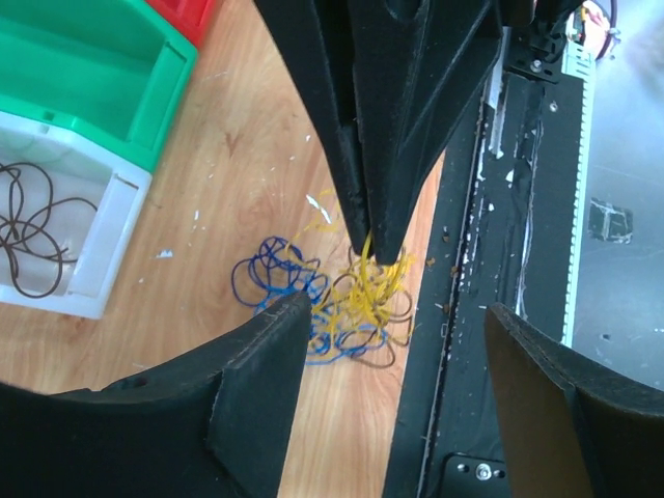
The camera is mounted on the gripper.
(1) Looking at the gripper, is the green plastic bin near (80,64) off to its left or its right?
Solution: Left.
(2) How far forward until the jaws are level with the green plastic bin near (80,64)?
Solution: ~290 mm.
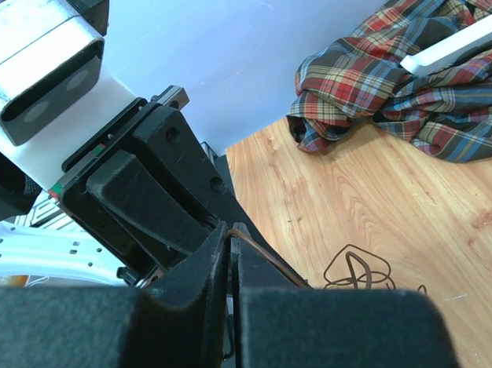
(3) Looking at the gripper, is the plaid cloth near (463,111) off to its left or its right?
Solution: Right.
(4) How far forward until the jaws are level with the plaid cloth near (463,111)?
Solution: ~269 mm.
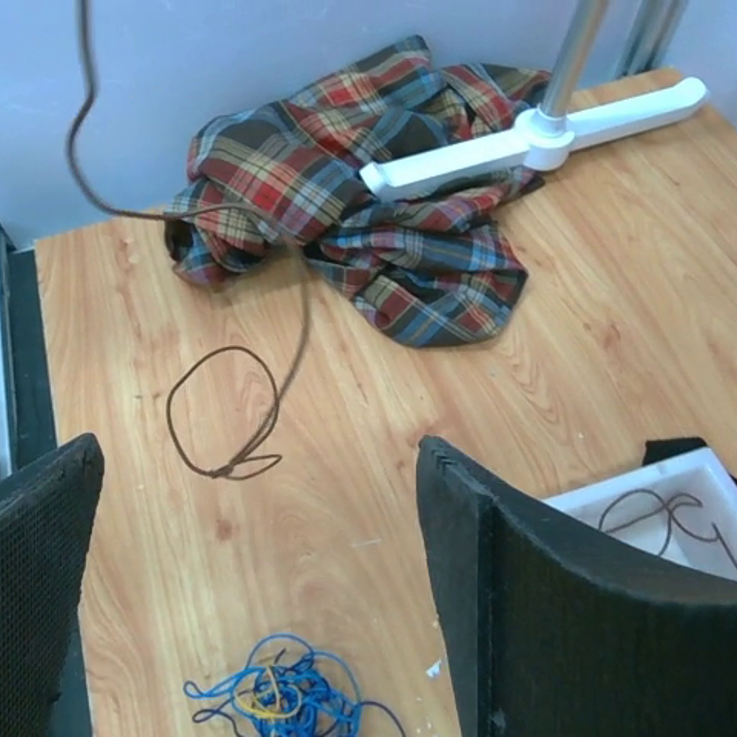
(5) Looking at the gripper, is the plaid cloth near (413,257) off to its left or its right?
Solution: Right.
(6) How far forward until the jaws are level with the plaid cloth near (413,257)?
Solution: ~334 mm.
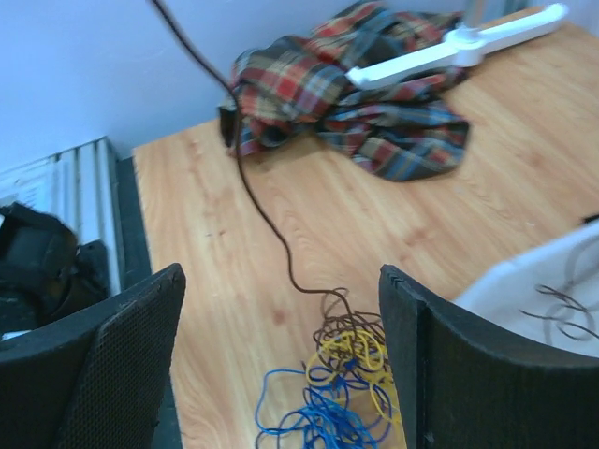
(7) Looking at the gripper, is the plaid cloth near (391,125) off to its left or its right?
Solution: Right.
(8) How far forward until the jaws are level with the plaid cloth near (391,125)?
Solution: ~318 mm.
